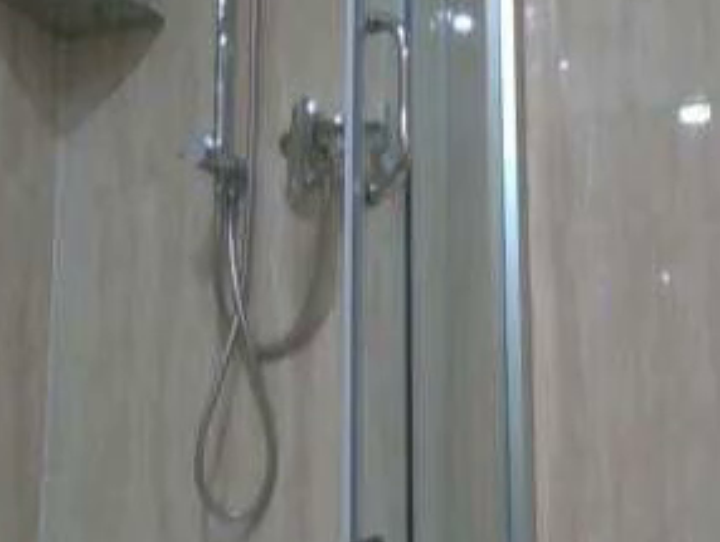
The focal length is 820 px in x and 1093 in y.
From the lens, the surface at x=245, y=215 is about 57.5 in away.
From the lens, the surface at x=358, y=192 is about 33.6 in away.
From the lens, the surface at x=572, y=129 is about 49.0 in away.
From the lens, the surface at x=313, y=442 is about 53.2 in away.
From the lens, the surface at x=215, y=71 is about 59.9 in away.
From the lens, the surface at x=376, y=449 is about 34.4 in away.
